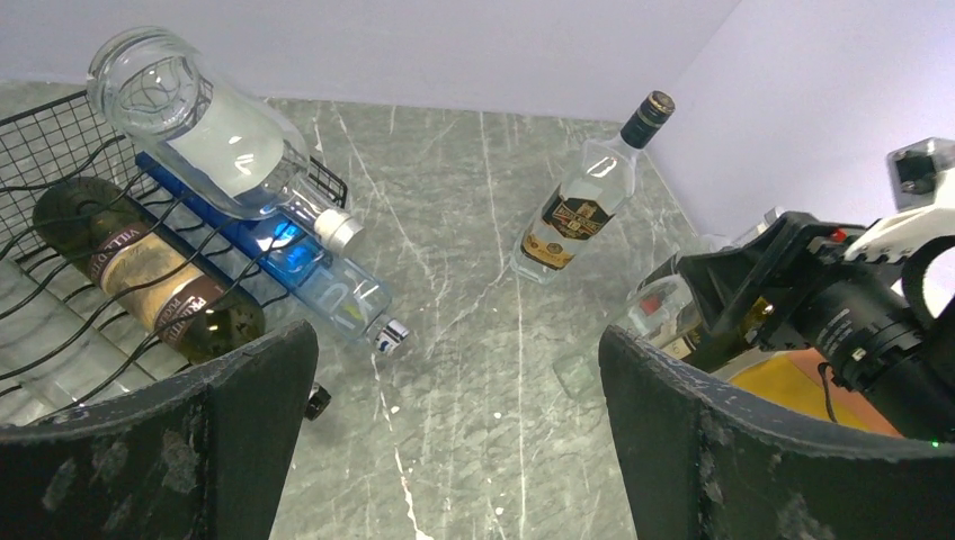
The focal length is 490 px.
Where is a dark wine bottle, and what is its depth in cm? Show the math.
Location: (223, 325)
Edge pixels: (119, 304), (175, 235)
Span in the image = √((175 − 119)² + (304 − 235)²) = 89 px
Actual span ≈ 7.1 cm
Distance from the camera = focal length × actual span / span in the image = 490 × 7.1 / 89 = 39.1 cm
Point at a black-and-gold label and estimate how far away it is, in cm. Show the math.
Location: (574, 216)
Edge pixels: (551, 198), (596, 232)
Span in the image = √((596 − 551)² + (232 − 198)²) = 56 px
Actual span ≈ 6.4 cm
Distance from the camera = focal length × actual span / span in the image = 490 × 6.4 / 56 = 56.0 cm
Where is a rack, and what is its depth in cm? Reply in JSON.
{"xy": [61, 143], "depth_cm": 50.8}
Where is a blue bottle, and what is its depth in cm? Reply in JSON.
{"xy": [332, 286], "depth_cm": 45.1}
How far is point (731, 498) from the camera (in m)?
0.073
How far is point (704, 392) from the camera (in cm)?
9.0
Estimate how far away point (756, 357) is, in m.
0.505
